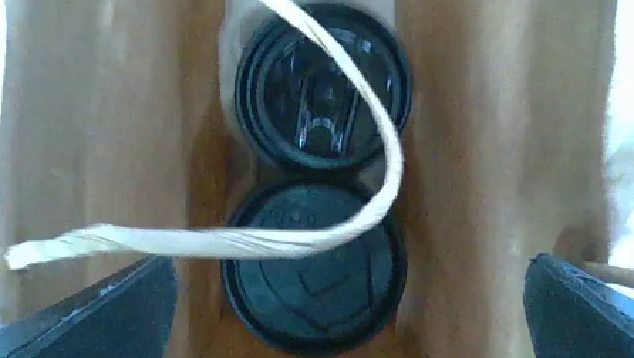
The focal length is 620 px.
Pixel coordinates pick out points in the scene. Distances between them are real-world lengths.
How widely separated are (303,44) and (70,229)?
0.567 feet

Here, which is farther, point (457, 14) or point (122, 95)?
point (457, 14)

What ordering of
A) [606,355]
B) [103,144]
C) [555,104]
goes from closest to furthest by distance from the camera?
1. [606,355]
2. [555,104]
3. [103,144]

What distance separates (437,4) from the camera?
0.932 feet

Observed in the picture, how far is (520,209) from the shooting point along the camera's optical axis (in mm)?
183

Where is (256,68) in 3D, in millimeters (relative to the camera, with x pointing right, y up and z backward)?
(-29, 54, -304)

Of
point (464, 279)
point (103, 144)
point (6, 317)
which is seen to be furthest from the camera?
point (464, 279)

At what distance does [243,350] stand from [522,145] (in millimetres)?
198

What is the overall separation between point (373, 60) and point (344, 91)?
0.020 m

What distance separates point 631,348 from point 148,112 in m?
0.180

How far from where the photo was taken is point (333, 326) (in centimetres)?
27.6

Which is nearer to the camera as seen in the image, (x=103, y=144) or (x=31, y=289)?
(x=31, y=289)

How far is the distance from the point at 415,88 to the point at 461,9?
0.073 m

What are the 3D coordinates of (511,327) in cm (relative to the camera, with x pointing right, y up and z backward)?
(6.0, -4.6, -18.7)

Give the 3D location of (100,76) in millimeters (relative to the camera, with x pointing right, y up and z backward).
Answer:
(-61, 29, -178)

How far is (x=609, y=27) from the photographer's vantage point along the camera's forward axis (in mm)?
141

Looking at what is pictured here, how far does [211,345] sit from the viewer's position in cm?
32.0

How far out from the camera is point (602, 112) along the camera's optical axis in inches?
5.57

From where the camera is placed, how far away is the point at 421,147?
31.3cm

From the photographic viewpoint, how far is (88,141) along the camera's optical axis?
0.173 meters

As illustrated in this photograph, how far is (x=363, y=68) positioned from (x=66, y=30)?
16.5 cm

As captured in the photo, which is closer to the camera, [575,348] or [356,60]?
[575,348]

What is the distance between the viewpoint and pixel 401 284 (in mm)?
287
